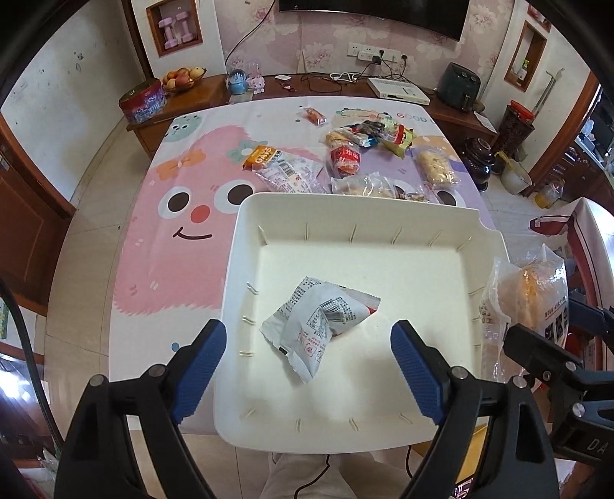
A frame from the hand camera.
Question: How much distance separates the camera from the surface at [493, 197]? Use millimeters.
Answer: 1214mm

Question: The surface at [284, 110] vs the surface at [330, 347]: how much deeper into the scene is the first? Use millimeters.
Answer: 193mm

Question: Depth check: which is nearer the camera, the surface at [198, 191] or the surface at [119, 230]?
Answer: The surface at [198, 191]

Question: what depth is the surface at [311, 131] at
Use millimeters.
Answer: 409mm

